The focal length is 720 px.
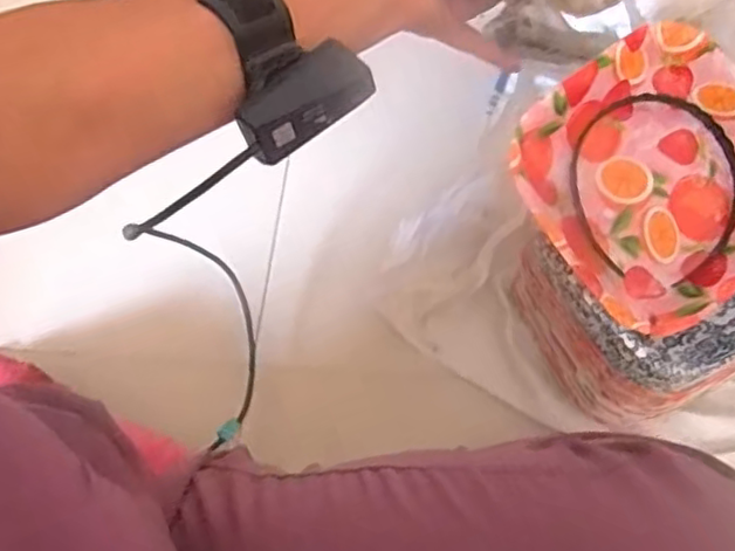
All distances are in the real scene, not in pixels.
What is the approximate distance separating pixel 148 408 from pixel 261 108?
0.38 meters

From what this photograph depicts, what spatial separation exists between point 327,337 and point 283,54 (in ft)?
1.11

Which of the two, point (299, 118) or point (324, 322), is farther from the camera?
point (324, 322)

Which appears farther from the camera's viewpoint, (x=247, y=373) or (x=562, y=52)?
(x=247, y=373)

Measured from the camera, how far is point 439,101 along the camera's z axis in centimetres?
70.7

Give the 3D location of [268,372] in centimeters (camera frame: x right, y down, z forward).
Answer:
(-8.9, 8.9, 67.0)

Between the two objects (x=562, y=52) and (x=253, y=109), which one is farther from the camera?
(x=562, y=52)

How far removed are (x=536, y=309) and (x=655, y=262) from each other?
107mm

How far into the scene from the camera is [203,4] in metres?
0.36

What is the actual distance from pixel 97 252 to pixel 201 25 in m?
0.40

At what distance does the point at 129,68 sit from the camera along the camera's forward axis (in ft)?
1.08

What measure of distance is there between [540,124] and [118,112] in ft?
0.84

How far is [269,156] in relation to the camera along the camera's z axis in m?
0.37

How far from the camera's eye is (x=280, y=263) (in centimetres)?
69.7

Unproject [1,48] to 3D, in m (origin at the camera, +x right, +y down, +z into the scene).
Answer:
(-0.148, -0.093, 0.311)

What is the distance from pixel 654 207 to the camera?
0.48m

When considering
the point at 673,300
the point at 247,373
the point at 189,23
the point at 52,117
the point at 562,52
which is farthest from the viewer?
the point at 247,373

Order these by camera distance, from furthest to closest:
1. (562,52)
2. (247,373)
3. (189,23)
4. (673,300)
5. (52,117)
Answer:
(247,373) > (562,52) > (673,300) > (189,23) > (52,117)

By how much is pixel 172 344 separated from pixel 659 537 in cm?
55.3

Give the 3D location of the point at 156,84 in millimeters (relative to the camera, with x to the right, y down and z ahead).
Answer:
(-96, -87, 341)

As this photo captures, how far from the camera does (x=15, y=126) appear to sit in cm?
29.9

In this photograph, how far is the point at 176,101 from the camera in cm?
35.3

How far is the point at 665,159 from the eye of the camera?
1.580 feet
